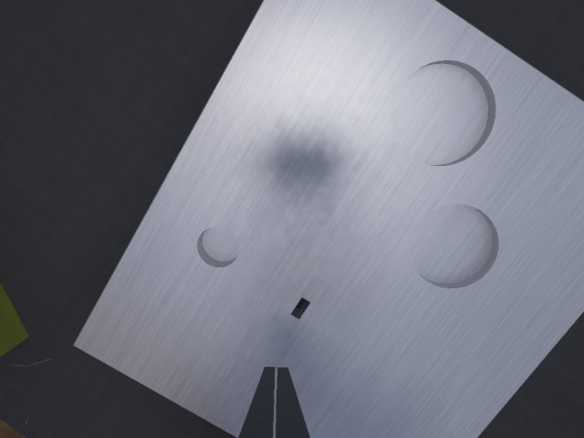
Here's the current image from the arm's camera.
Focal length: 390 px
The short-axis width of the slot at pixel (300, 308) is 4 mm.
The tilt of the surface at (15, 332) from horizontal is 90 deg.
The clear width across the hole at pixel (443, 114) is 40 mm.
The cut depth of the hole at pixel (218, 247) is 9 mm.
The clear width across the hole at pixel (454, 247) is 36 mm.
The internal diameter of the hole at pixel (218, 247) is 18 mm.
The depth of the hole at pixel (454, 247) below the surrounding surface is 6 mm.
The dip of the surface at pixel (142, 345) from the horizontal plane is 0 deg.
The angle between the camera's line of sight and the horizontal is 79 deg.
